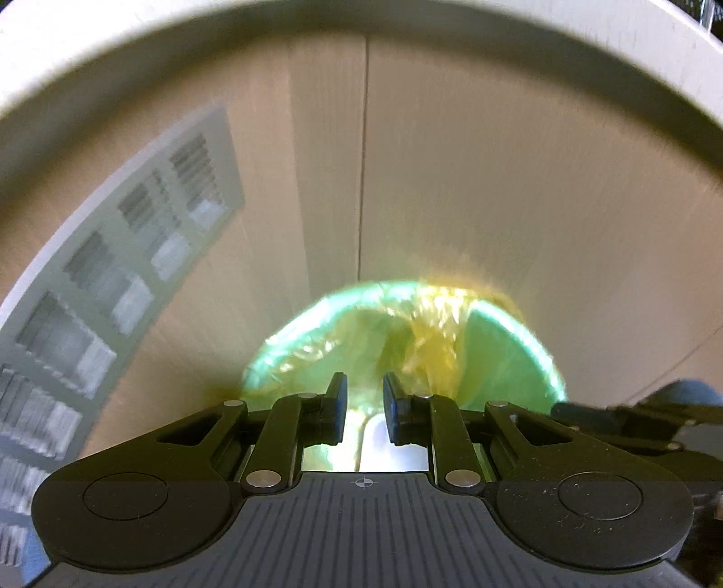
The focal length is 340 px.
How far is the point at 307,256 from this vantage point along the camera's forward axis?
1.161 ft

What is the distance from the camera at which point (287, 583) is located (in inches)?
1.35

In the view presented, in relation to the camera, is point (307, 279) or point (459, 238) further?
point (307, 279)

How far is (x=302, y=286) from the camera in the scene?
14.53 inches

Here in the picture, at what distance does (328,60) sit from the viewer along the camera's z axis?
19.1 centimetres

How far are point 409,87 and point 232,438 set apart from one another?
22.2 centimetres

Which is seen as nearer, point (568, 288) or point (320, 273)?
point (568, 288)

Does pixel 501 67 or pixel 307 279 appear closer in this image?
pixel 501 67

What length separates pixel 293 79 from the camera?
206mm

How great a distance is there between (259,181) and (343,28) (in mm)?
122

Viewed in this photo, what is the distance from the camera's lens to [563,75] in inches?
5.87

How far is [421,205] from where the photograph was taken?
270 millimetres

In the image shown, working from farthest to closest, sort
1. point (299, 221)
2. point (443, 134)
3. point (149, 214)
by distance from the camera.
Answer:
point (299, 221) > point (443, 134) > point (149, 214)

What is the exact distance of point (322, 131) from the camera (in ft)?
0.786

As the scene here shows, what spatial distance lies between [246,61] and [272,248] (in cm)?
15.1

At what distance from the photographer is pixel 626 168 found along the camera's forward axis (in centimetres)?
17.5

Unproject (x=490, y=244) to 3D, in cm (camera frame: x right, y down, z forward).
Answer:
(11.1, -4.6, 27.7)

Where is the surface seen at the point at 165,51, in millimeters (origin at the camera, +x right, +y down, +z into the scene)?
(-88, -110, 101)

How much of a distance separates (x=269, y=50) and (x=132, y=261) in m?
0.155

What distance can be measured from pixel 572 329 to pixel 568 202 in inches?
6.54

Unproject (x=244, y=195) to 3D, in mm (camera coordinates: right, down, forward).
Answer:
(-78, -67, 207)

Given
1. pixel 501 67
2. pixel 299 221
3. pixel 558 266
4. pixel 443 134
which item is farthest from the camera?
pixel 299 221

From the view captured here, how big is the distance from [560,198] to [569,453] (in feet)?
0.721
